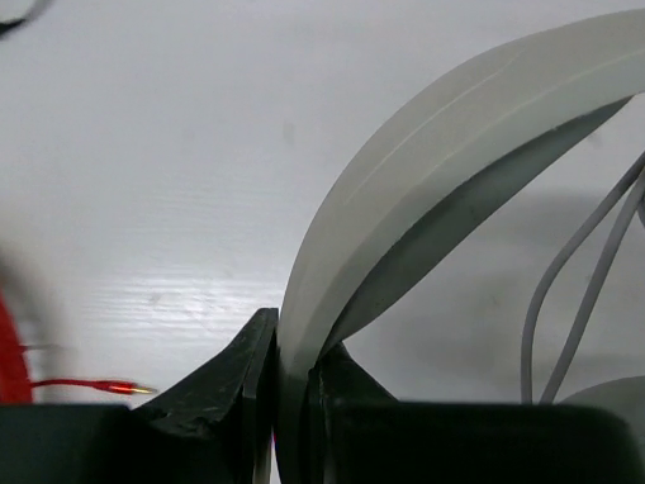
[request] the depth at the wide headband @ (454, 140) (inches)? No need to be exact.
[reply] 3 in.
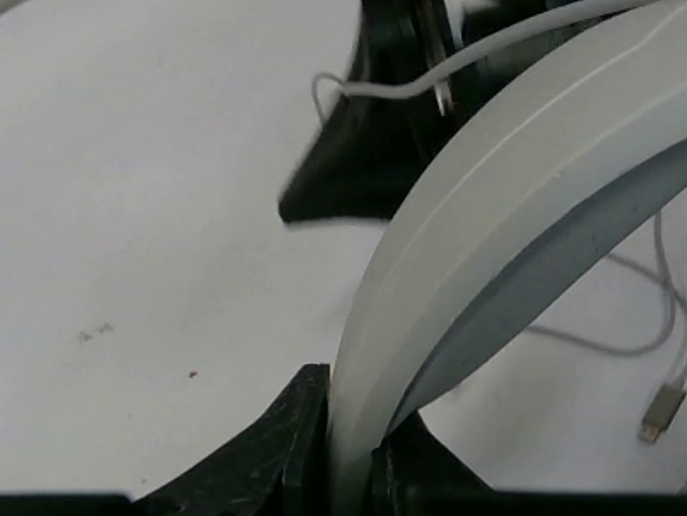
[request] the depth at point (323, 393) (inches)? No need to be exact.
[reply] 4 in.
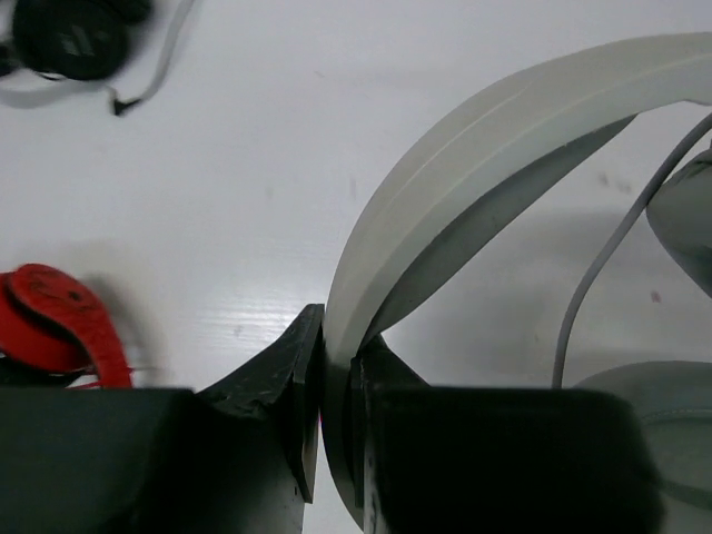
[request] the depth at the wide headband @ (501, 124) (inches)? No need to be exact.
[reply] 3 in.
